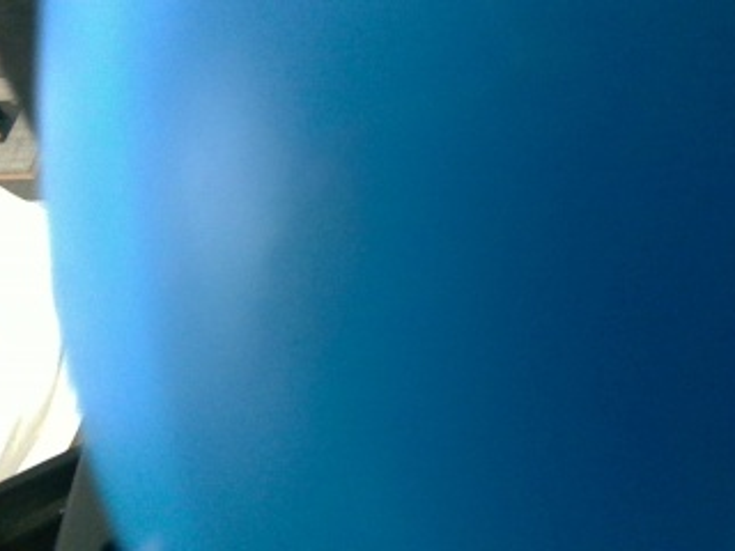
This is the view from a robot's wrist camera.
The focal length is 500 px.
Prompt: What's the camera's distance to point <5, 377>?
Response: 33.6 centimeters

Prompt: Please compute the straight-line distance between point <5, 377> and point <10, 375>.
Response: 0.3 centimeters

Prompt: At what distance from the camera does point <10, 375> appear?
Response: 33.9 centimeters

